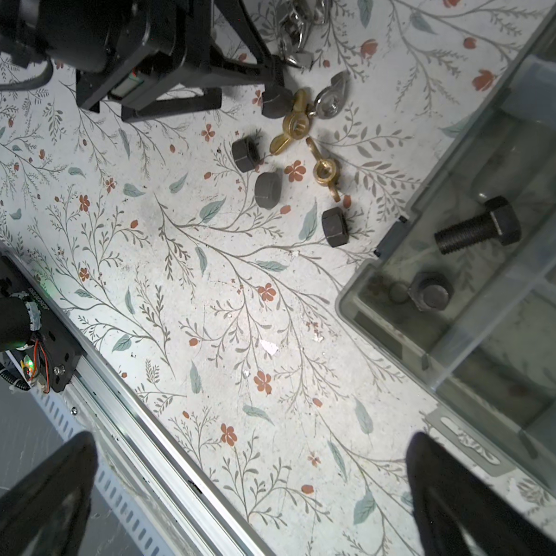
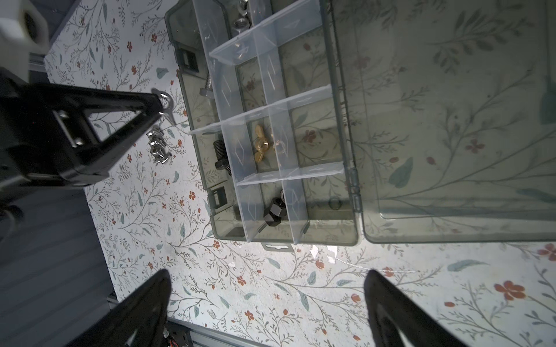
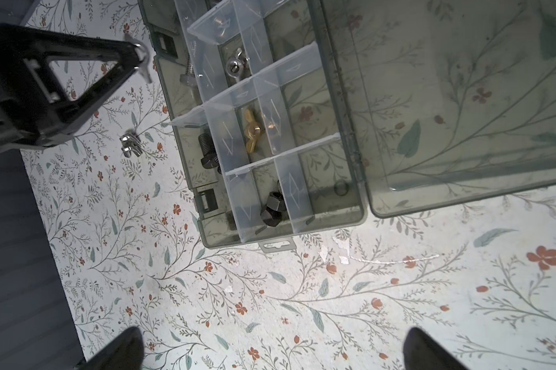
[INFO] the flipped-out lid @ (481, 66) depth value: 212 millimeters
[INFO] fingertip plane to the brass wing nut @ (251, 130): 239 millimeters
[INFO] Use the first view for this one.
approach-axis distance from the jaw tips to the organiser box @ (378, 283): 136 millimeters
